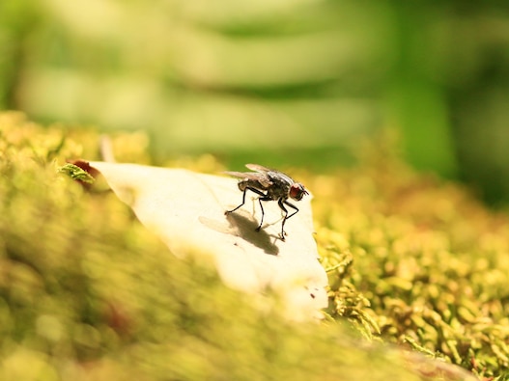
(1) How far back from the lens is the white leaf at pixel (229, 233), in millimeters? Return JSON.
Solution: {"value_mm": 111}
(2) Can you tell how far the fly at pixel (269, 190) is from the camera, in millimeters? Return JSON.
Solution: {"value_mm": 121}
